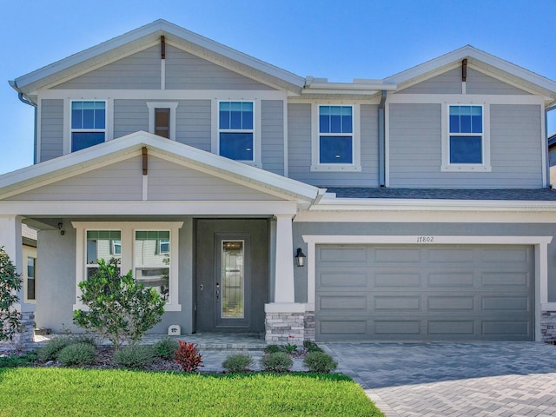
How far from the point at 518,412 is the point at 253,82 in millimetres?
8633

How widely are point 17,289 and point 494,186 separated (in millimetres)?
9957

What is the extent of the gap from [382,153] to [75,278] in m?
7.29

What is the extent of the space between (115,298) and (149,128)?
4.79 metres

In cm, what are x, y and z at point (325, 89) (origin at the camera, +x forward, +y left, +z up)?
(1235, -104, 260)

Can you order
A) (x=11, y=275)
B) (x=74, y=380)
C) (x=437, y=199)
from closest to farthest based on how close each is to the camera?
(x=74, y=380)
(x=11, y=275)
(x=437, y=199)

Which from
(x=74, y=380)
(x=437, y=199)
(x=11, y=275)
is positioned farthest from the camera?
(x=437, y=199)

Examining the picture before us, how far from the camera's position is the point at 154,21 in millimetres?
12078

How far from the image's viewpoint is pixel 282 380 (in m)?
7.26

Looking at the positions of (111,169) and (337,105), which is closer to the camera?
(111,169)

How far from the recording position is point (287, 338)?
10031 mm

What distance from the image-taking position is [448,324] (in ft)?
38.7

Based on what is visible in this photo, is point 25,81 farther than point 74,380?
Yes

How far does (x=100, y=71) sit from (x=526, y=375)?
10.2m

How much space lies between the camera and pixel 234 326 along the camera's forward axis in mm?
12773

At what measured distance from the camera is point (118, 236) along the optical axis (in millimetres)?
12305

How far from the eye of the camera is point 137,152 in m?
9.88

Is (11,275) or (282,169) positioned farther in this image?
(282,169)

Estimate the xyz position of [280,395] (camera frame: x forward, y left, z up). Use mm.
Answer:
(6605, -25, -2198)

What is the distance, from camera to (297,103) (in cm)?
1272

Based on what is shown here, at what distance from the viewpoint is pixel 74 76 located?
40.4 feet

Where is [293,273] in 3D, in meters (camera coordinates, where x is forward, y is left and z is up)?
(10.45, -0.28, -1.20)

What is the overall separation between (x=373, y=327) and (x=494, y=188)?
4.21 m
